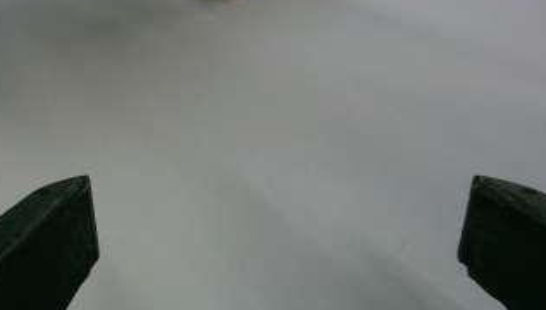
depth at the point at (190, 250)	142 mm
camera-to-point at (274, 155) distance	163 mm
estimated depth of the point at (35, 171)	172 mm
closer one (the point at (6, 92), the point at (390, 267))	the point at (390, 267)
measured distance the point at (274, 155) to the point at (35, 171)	117 mm
